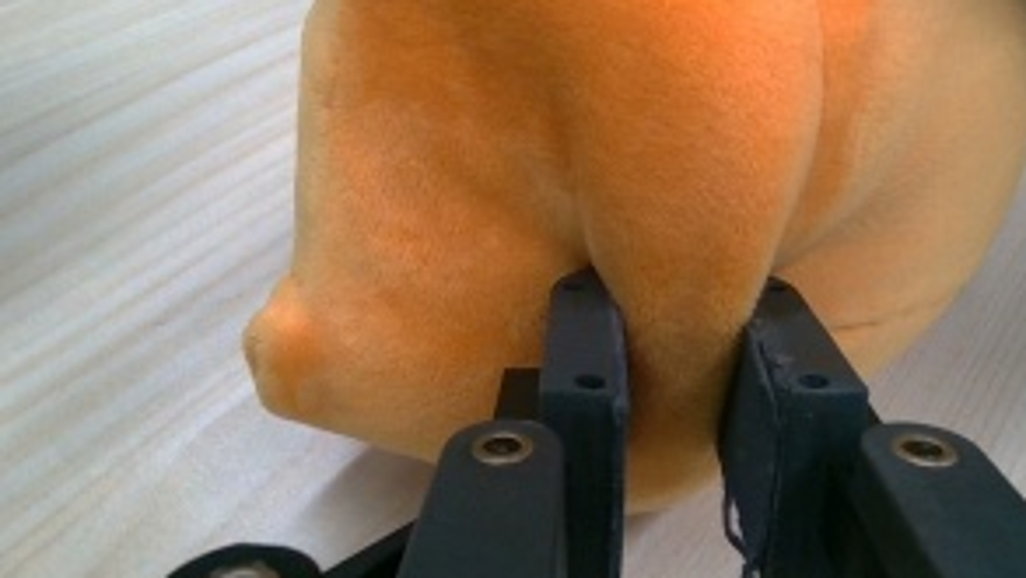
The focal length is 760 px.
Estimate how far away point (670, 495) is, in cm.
11.3
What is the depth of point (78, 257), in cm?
17.0
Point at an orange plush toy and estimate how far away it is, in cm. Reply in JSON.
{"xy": [670, 78], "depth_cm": 7.9}
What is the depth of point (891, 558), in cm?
6.3
